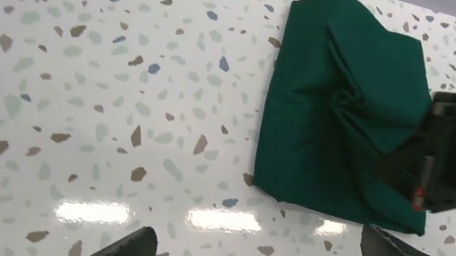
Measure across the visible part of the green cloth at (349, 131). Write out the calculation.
Physical size ≈ 28.1 cm
Opposite edges: (335, 216), (371, 14)
Size in the image = √((371 − 335)² + (216 − 14)²) = 205 px
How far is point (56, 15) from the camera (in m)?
0.410
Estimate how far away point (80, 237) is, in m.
0.367
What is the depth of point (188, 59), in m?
0.448
